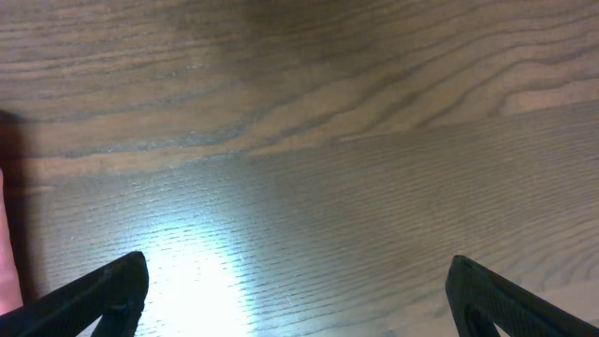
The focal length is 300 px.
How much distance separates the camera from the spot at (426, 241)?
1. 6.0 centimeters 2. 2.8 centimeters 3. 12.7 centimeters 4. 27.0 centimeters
4
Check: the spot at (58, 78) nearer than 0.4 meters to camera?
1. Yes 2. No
1
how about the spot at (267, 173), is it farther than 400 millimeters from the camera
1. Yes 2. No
2
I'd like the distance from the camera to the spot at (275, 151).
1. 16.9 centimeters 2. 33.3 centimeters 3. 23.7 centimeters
3
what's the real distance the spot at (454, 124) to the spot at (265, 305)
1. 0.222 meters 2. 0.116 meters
1
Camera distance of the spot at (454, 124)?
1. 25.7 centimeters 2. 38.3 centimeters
1
